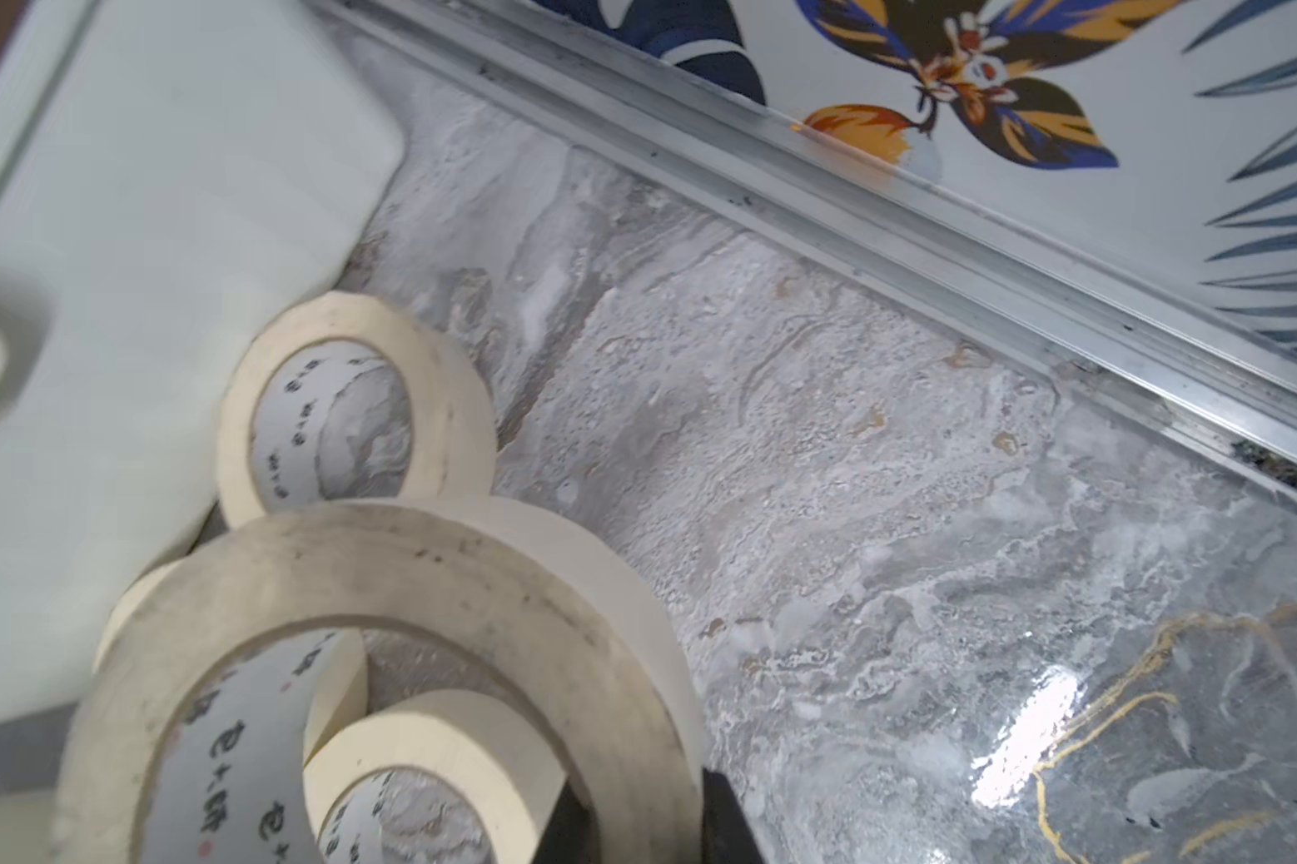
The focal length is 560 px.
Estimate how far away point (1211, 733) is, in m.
0.187
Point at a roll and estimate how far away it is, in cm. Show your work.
Pixel: (335, 338)
Edge pixels: (221, 418), (482, 382)
Apparent span = √((482 − 221)² + (418 − 382)²) = 263 px
Actual span ≈ 11.4 cm
Depth = focal length × actual span / apparent span = 560 × 11.4 / 263 = 24.3 cm
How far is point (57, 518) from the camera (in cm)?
21.6
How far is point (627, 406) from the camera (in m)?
0.241
